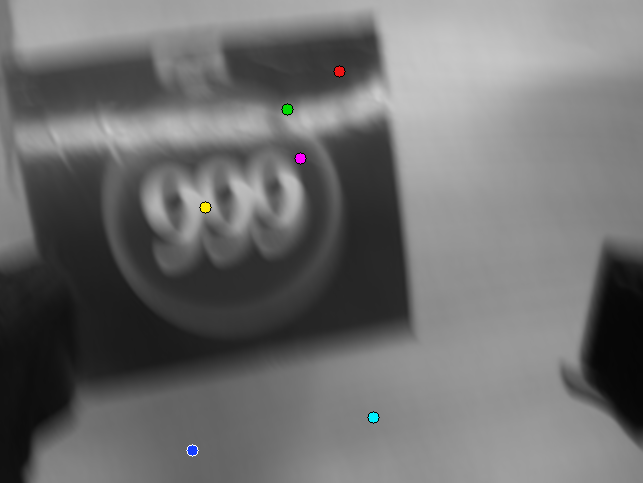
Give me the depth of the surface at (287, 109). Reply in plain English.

Roughly 13 cm.

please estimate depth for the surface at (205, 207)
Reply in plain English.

I'd estimate 13 cm.

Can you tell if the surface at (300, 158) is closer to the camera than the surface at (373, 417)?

yes

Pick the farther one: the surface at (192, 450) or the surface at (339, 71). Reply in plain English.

The surface at (192, 450) is further away.

